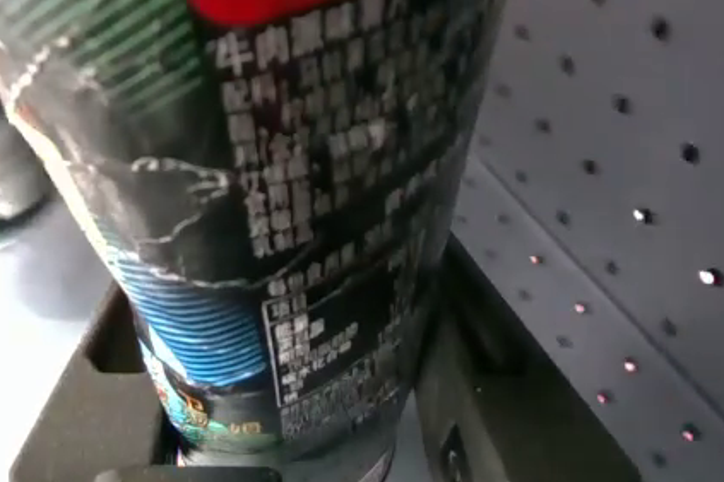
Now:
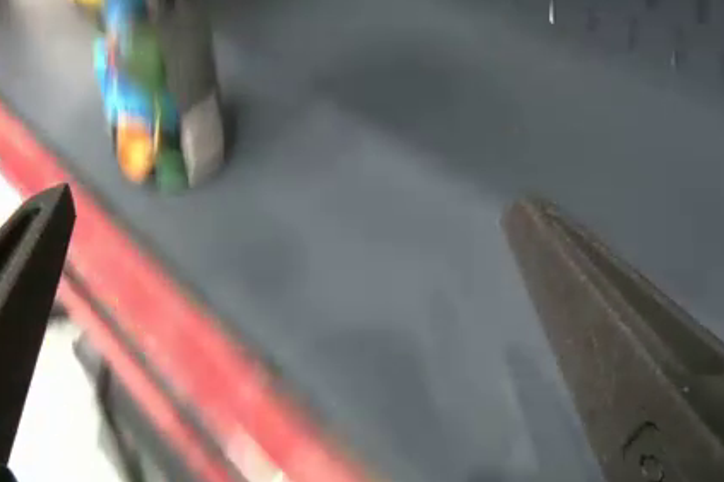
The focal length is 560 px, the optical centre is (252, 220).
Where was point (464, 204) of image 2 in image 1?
out of view
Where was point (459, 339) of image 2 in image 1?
out of view
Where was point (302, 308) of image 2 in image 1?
out of view
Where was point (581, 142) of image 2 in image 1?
out of view
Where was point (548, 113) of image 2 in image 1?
out of view
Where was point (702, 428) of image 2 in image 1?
on the gripper
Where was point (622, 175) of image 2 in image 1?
out of view
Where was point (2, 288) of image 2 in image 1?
on the gripper
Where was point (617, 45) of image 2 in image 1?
out of view
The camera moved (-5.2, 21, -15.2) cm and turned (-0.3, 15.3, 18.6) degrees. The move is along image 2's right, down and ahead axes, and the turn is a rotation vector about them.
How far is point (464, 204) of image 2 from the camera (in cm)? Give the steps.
In image 1: out of view, so can't triangulate
Depth by eye: about 28.2 cm
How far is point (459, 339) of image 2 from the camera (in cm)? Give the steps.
In image 1: out of view, so can't triangulate
Depth by eye: about 23.7 cm
